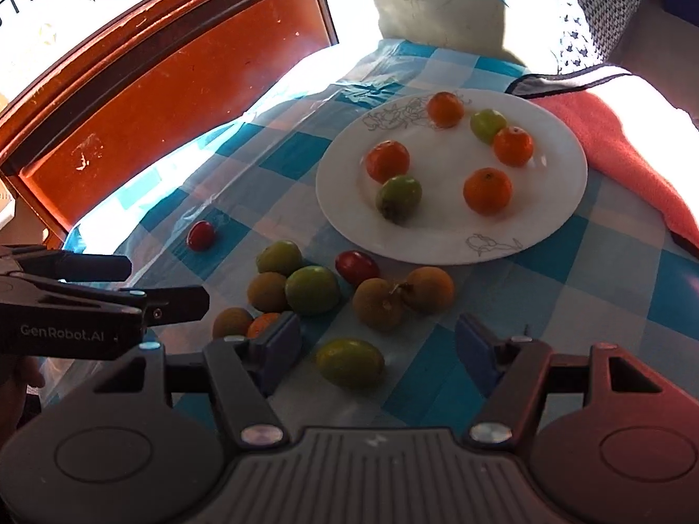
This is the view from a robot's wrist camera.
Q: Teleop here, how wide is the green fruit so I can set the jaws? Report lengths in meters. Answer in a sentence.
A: The green fruit has a width of 0.037 m.
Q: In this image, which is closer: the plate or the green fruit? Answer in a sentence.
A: Out of the plate and the green fruit, closest to the camera is the green fruit.
